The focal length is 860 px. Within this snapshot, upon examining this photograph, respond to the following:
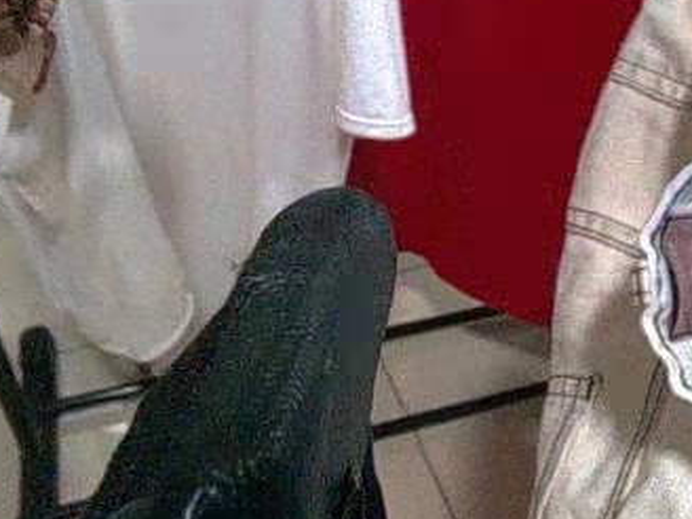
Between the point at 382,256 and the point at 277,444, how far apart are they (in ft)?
0.11

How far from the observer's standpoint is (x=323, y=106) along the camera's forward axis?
646 mm

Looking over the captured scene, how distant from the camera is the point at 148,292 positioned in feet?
2.65

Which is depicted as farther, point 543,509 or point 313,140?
point 313,140

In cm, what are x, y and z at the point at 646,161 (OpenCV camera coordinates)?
(12.2, -4.0, 33.6)

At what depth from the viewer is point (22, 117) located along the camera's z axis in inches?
24.82

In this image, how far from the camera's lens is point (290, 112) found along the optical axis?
672 mm

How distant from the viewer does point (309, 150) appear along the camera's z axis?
0.69 meters

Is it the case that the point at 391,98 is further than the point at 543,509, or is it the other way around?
the point at 391,98

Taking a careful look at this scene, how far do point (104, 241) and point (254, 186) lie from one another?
0.13 meters

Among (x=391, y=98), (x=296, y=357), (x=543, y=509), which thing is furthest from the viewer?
(x=391, y=98)

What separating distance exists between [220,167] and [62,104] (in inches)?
6.20

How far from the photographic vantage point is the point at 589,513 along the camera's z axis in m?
0.33

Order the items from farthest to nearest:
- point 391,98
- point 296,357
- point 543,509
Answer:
point 391,98
point 543,509
point 296,357

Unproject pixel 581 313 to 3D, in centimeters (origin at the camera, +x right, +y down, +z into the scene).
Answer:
(10.0, 2.3, 35.8)

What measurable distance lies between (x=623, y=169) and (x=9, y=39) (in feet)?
1.35

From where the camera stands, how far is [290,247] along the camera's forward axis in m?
0.09

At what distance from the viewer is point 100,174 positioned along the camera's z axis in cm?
67.3

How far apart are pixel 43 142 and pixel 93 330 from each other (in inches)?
10.00

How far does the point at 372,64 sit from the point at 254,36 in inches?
4.30

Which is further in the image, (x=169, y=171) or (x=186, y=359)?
(x=169, y=171)

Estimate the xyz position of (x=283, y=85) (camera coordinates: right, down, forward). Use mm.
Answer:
(-47, -133, 659)

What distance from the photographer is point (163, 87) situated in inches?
27.83
